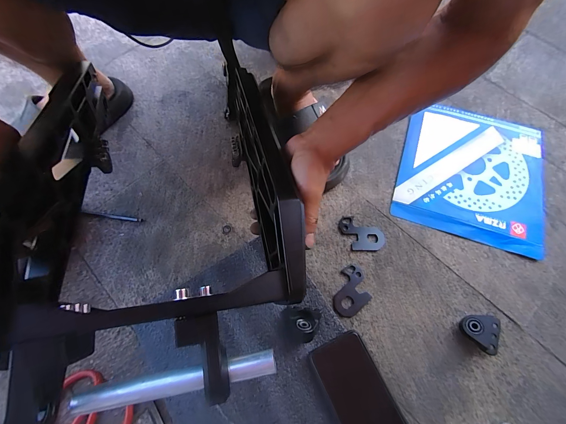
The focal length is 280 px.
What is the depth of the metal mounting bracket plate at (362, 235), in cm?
45.8
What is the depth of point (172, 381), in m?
0.229
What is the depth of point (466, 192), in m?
0.498
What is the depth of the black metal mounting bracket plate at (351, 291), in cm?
42.7
